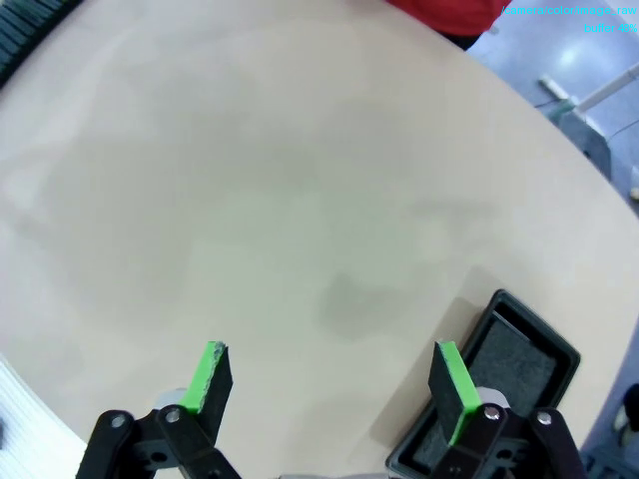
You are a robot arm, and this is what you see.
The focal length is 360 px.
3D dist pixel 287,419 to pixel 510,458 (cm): 24.3
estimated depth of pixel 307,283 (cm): 30.7
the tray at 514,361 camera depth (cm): 29.9
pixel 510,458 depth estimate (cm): 8.1
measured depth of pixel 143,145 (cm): 31.1
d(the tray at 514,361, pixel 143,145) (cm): 41.6
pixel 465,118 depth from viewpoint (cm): 34.4
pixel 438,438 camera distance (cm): 28.4
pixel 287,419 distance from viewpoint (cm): 29.0
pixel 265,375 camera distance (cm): 29.4
